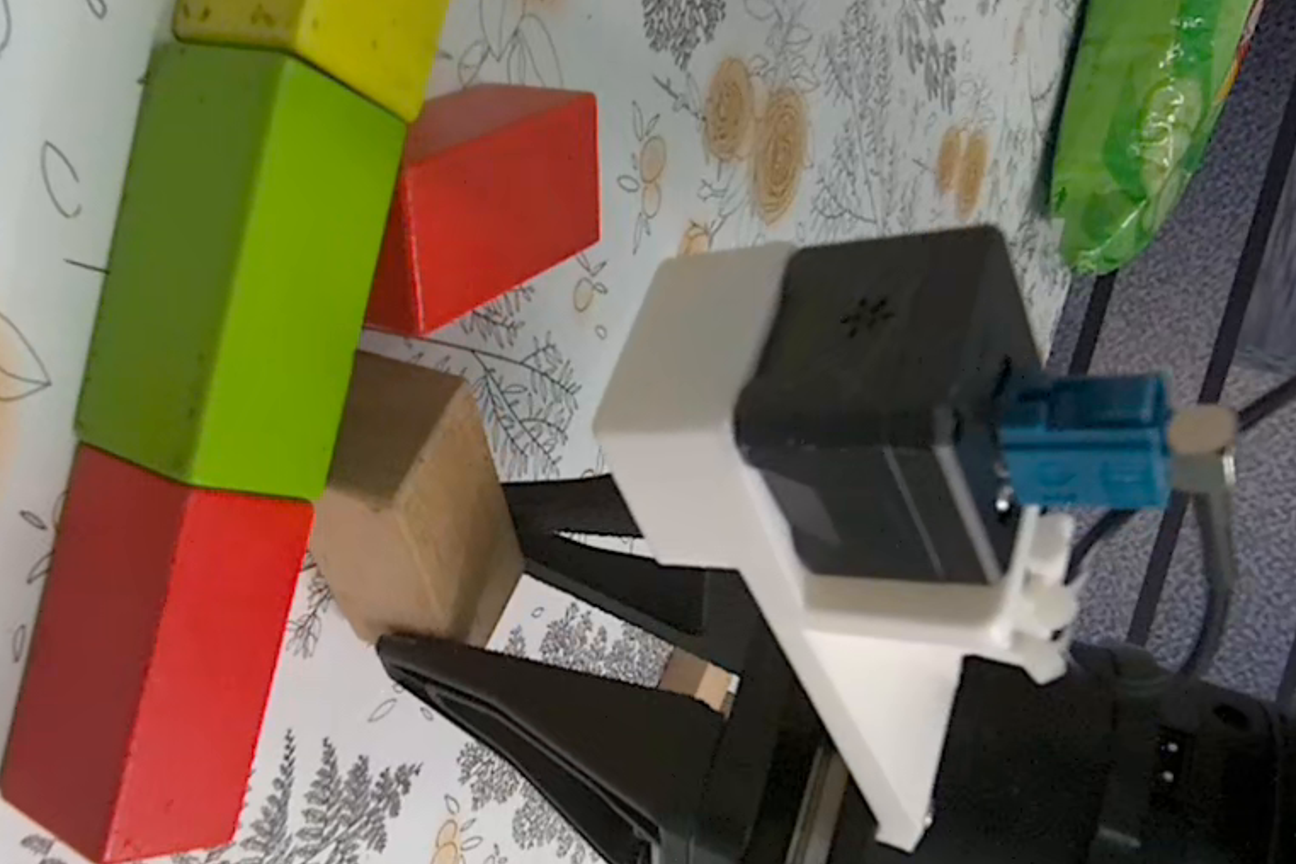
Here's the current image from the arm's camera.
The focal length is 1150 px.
**closest to cam between the green block located at <261, 148> and the tan block located at <419, 565>? Answer in a sentence.**
The nearer to the camera, of the green block located at <261, 148> and the tan block located at <419, 565>, is the green block.

**What's the end-to-end length of the red block located at <159, 636>? Answer in a sentence.**
The maximum extent of the red block located at <159, 636> is roughly 5.6 centimetres.

**What's the red block located at <159, 636>'s width? Answer in a sentence.**
The real width of the red block located at <159, 636> is roughly 3.9 centimetres.

**Grasp planning: width of the green block located at <261, 148>? Answer in a sentence.**
A gripper closing on the green block located at <261, 148> needs an opening of about 4.0 centimetres.

